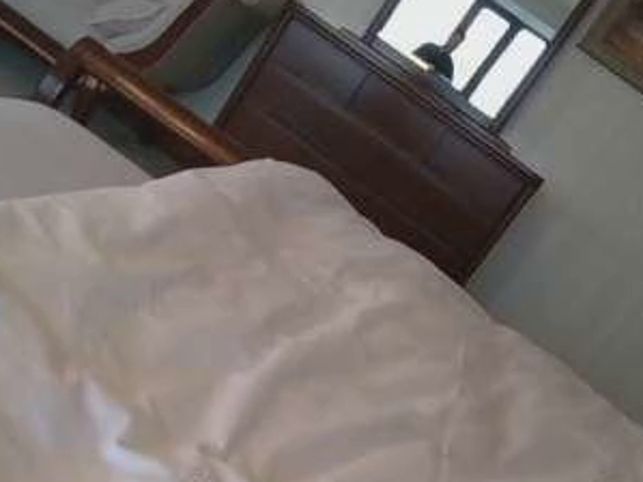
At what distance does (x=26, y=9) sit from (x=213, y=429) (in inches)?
107.94

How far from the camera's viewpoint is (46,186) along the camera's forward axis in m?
1.34

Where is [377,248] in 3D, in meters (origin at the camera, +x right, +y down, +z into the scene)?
(0.101, 0.015, 1.520)

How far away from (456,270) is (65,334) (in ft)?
8.72

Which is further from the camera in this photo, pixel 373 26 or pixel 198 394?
pixel 373 26

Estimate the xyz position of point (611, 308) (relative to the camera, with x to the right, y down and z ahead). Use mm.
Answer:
(1231, 287, 3543)

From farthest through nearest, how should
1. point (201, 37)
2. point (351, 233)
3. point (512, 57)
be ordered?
point (512, 57) > point (201, 37) > point (351, 233)

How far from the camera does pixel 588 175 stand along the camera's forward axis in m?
3.50

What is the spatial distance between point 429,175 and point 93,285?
252.9cm

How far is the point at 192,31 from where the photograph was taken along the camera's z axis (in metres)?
3.00

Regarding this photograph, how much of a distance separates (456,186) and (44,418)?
8.895 ft

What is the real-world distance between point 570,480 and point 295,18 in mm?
2418

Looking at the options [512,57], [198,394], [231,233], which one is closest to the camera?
[198,394]

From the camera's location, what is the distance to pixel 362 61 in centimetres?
313.8

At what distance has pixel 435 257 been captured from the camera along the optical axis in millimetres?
3184

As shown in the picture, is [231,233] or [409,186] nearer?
[231,233]

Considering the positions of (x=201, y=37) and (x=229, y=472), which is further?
(x=201, y=37)

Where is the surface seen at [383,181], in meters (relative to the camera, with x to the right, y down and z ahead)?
(0.234, -0.216, 3.177)

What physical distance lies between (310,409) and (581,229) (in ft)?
9.78

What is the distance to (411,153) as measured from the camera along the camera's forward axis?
10.324ft

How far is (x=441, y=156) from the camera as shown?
10.267 feet

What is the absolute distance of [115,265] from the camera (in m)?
0.76

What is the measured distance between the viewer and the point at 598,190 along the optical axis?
349.5cm
